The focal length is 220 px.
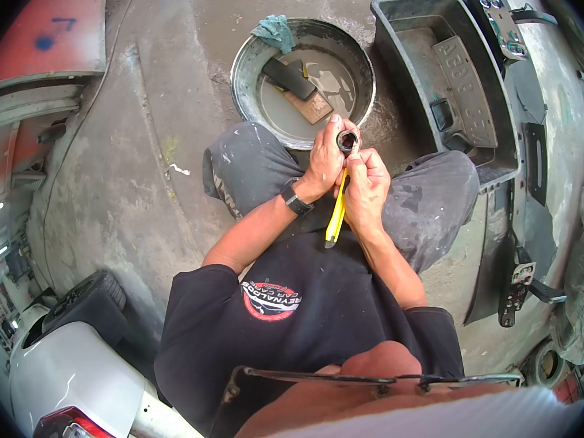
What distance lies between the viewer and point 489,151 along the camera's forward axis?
52.8 centimetres

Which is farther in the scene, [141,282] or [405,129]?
[141,282]

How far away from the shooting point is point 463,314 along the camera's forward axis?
0.833 meters

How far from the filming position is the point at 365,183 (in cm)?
28.8

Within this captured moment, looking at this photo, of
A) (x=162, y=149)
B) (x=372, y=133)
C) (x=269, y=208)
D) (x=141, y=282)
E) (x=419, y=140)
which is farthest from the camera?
(x=141, y=282)

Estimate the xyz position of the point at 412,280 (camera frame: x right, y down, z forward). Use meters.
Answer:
(0.217, 0.110, 0.350)

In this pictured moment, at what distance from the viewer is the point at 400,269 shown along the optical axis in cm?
34.5

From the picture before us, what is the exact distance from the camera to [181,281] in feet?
1.052

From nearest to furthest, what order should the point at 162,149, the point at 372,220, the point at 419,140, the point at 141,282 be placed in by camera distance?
the point at 372,220
the point at 419,140
the point at 162,149
the point at 141,282

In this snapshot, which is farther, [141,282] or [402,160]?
[141,282]

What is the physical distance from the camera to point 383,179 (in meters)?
0.296

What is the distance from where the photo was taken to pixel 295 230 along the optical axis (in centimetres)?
43.3

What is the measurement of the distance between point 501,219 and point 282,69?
0.999 meters

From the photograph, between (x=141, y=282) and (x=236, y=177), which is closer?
(x=236, y=177)

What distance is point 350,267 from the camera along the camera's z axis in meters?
0.346

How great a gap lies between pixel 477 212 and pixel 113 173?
5.637ft

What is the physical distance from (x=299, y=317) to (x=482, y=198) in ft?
2.902

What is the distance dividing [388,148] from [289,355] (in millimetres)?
689

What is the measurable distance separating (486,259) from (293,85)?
3.387 ft

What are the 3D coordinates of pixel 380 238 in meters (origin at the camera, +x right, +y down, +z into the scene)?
(0.133, 0.030, 0.319)

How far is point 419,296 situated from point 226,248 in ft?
1.199

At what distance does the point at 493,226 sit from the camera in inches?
26.33

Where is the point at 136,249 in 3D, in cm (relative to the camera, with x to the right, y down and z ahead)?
(-88.1, 17.1, 103.4)
